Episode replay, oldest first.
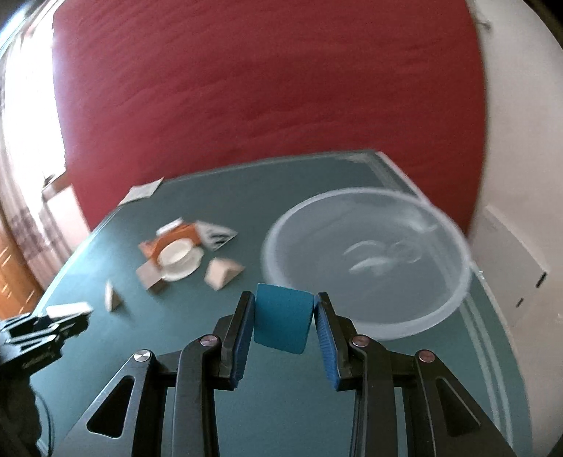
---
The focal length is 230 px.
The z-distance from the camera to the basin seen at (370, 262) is 23.6 centimetres.
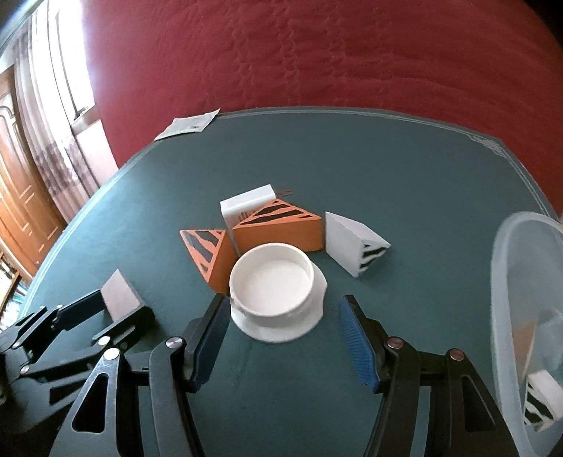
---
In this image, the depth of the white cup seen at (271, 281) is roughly 13.5 centimetres.
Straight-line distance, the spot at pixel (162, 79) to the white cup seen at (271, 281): 64.1 centimetres.
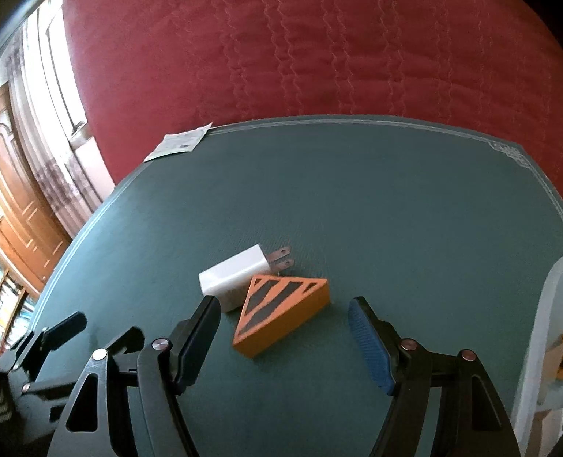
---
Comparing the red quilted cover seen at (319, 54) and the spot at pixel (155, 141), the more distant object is the spot at pixel (155, 141).
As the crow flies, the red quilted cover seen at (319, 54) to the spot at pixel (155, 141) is 48.5 centimetres.
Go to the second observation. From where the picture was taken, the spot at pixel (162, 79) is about 45.8 centimetres away.
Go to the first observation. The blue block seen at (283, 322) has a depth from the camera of 10.8 centimetres.
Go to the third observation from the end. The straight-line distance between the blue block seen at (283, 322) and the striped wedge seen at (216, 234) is 21.7 centimetres.
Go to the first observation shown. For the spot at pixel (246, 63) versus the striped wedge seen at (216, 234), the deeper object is the spot at pixel (246, 63).
